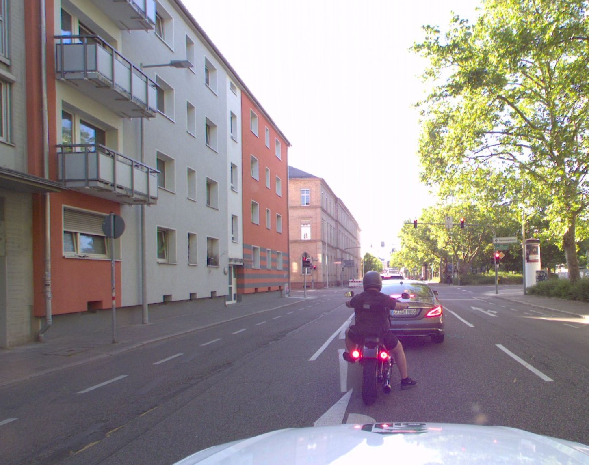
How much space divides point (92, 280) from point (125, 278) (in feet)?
4.43

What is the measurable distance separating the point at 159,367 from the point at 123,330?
18.7ft

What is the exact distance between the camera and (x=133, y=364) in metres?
8.19

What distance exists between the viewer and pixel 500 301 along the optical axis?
20.7 m

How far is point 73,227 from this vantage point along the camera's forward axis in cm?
1270

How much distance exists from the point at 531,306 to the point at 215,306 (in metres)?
15.4

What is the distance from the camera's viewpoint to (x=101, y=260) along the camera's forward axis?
13.1 m

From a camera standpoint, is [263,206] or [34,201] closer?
[34,201]

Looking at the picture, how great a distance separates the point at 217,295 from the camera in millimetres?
20122

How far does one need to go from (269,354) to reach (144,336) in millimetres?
5019

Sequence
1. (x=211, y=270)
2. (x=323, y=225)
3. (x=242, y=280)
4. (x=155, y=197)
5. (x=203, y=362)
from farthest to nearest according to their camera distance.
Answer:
(x=323, y=225) > (x=242, y=280) > (x=211, y=270) > (x=155, y=197) > (x=203, y=362)

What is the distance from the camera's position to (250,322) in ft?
48.3

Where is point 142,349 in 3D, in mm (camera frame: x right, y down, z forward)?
(-3346, 2733, 9995)

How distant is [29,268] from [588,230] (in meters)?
28.1

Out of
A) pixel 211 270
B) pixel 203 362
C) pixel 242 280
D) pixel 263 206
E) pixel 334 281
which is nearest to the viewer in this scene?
pixel 203 362

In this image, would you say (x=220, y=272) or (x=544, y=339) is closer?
(x=544, y=339)

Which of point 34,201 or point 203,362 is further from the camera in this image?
point 34,201

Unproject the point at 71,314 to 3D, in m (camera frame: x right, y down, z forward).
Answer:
(-5.76, 2.28, 12.20)

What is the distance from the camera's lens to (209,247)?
66.7 ft

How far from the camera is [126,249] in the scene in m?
14.2

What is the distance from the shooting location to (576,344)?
23.2 feet

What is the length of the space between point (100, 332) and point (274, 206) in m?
18.2

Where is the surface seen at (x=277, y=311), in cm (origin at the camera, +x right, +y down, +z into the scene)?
(-67, 376, 1942)
